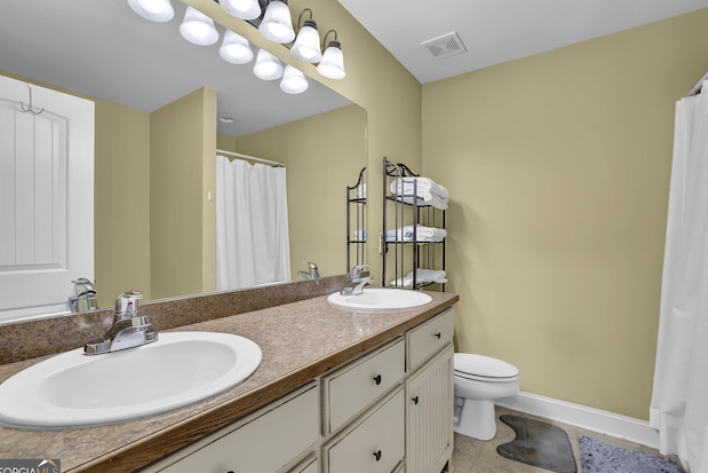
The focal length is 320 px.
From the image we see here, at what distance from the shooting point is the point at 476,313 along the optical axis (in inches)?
92.0

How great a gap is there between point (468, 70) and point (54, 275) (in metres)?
2.61

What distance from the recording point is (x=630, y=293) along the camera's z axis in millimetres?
1872

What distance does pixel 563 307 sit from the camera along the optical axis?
2051mm

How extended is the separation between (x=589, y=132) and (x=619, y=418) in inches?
67.7

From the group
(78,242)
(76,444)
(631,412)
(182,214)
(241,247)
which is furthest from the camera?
(631,412)

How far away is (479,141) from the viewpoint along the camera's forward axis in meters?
2.34

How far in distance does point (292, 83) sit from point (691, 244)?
2014mm

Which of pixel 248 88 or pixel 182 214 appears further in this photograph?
pixel 248 88

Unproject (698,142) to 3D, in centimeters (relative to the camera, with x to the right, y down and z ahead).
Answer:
(162, -44, 150)

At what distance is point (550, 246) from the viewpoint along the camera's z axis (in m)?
2.09

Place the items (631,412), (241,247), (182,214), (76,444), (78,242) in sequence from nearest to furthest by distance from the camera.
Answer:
(76,444) < (78,242) < (182,214) < (241,247) < (631,412)

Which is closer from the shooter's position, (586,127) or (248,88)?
(248,88)

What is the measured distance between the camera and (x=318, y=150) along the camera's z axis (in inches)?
65.0

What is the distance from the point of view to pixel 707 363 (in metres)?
1.33

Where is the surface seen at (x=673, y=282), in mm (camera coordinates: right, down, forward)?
(1583, 228, 1579)

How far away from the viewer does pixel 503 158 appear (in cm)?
225

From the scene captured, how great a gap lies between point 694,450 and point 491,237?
4.54 ft

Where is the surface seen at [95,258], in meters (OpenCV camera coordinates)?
(-0.72, 0.06, 0.88)

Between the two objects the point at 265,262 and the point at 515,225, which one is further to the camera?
the point at 515,225

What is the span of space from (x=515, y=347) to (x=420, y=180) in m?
1.34

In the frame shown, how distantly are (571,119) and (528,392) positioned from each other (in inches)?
71.2

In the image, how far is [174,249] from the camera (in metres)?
1.05
